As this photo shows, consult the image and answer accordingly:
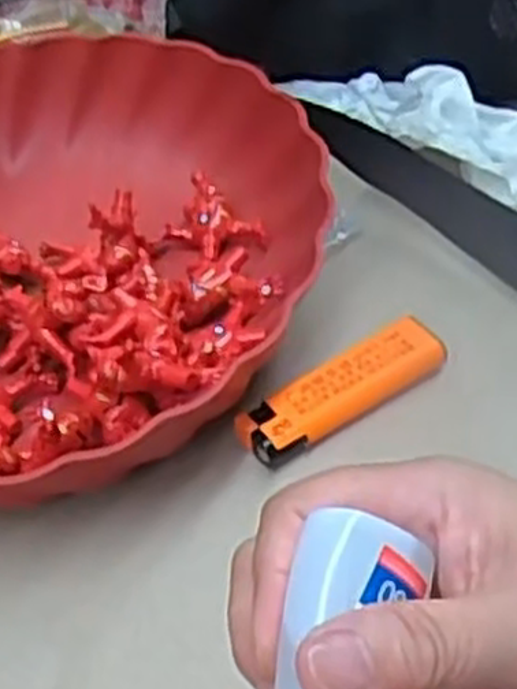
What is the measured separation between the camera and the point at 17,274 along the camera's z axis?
1.443 feet

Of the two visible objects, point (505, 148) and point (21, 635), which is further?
point (505, 148)

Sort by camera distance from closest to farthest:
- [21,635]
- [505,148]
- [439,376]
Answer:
1. [21,635]
2. [439,376]
3. [505,148]

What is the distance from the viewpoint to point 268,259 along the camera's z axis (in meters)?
0.434

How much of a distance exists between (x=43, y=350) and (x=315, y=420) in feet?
0.354

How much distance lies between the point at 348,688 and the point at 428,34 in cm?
38.0

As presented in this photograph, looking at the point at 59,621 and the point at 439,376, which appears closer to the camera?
the point at 59,621

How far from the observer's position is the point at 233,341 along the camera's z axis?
0.392 metres

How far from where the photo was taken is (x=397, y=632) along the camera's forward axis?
202 millimetres

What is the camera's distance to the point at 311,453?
0.370m

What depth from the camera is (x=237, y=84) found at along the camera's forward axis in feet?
1.501

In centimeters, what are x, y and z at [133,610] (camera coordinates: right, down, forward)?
(-4.2, 9.0, 33.6)

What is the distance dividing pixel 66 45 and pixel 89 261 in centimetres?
11.9

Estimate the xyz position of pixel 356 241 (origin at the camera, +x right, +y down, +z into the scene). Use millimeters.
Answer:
(42, -43, 458)

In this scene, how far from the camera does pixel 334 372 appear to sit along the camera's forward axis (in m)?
0.382

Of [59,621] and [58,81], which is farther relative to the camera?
[58,81]

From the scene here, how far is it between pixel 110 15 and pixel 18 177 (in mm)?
101

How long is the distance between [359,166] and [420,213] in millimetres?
36

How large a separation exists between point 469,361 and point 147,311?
12.3cm

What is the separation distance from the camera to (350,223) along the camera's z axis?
1.523ft

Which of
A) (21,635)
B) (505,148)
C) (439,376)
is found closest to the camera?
(21,635)

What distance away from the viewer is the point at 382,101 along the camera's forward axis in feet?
1.662

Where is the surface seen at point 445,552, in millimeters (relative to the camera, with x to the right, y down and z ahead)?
(42, 47, 230)
